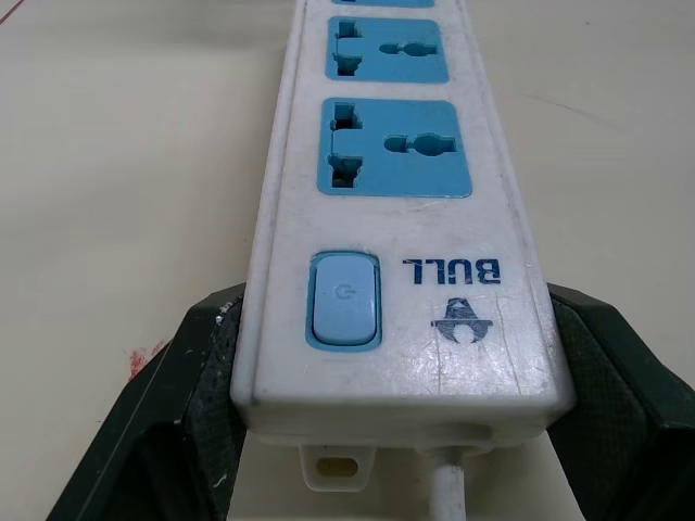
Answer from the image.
What's the depth to the point at 255,423, in millimetres? Reply in plain English.
The point at 255,423 sits about 71 mm away.
For this image, determine the depth of the point at 281,367. Report lengths in millimetres. Reply in plain English.
That's 68 mm.
How far off is the point at 584,335 from whoever took this picture, in millimetres? Reply in plain English.
Around 68 mm.
I'm checking: the point at 509,377 further than 40 mm from the camera? (Y/N)
Y
Looking at this photo, what's the depth of the point at 458,419, in millimetres? Reply in plain English.
Somewhere near 69 mm.
Distance of the point at 247,376 from the lens, in millimetres? Reply in plain English.
About 69 mm from the camera.
